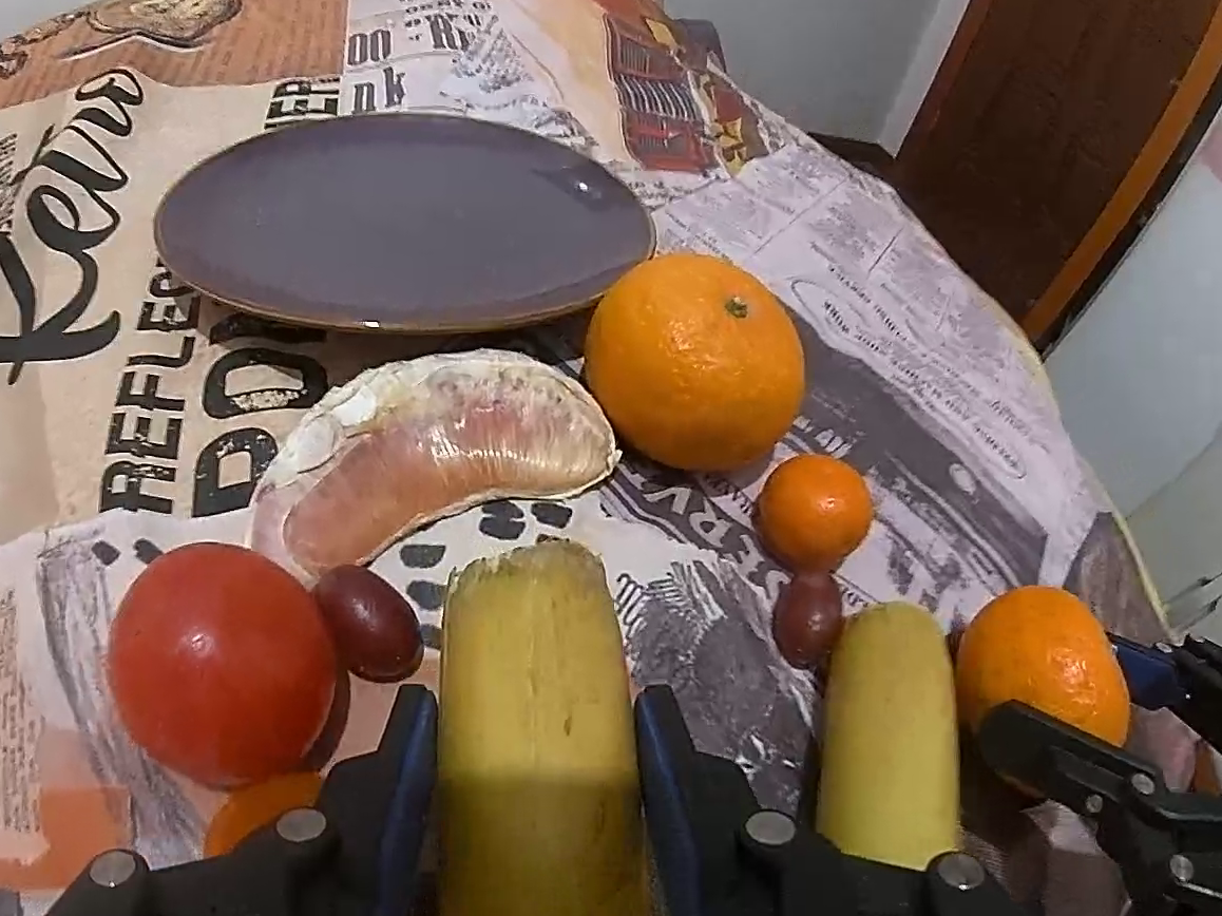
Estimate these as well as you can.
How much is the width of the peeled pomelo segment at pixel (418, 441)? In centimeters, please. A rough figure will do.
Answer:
4 cm
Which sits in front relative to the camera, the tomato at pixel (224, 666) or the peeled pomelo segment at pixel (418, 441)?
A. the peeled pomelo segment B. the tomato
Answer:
B
